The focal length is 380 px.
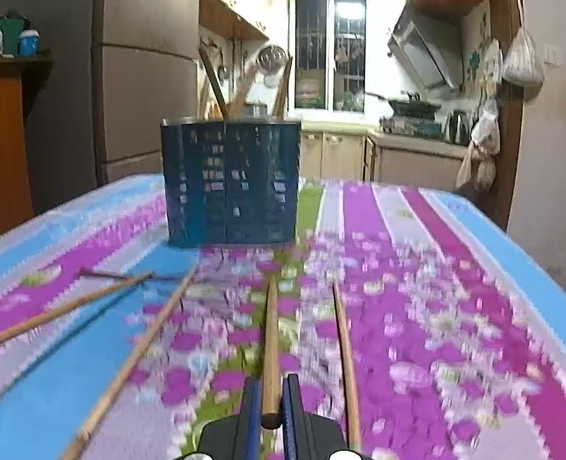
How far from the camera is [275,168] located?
0.39 m

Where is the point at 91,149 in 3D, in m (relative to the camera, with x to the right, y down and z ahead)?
(-0.547, -0.253, 0.985)

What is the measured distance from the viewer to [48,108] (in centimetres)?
98.0

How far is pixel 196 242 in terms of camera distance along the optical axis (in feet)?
1.36

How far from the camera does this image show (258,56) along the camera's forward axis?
3.46m

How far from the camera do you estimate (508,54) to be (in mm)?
1248

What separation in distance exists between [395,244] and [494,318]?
17.8 cm

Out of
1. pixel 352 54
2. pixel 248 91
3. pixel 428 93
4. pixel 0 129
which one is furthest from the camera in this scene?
pixel 352 54

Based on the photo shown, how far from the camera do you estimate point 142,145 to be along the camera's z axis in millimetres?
1128

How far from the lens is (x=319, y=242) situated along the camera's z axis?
1.457 ft

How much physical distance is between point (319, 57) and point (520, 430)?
3.88 meters

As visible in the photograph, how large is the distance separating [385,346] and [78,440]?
20.4 centimetres

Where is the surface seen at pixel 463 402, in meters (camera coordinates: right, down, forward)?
(0.111, 0.099, 0.192)

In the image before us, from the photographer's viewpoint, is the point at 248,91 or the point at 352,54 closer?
the point at 248,91

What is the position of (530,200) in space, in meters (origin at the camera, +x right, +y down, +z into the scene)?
(1.062, -0.173, 1.388)

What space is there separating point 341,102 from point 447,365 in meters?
3.74

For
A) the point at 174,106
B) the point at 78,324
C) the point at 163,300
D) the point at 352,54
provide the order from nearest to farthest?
the point at 78,324 < the point at 163,300 < the point at 174,106 < the point at 352,54

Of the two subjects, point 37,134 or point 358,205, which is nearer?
point 358,205

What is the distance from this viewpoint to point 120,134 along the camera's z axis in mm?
1026

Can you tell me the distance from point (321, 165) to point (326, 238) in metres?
2.89

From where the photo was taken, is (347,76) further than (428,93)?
Yes

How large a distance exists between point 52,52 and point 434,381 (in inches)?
49.80

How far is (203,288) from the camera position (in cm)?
32.5
